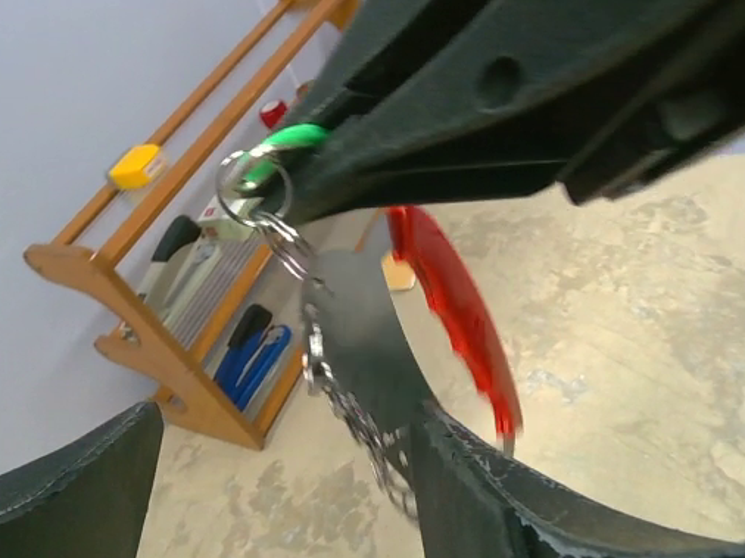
Operator: how far is the pale-green key at (304, 134) in front of gripper along the direction its pointing
A) 2.4 inches B) 1.3 inches
Robot: B) 1.3 inches
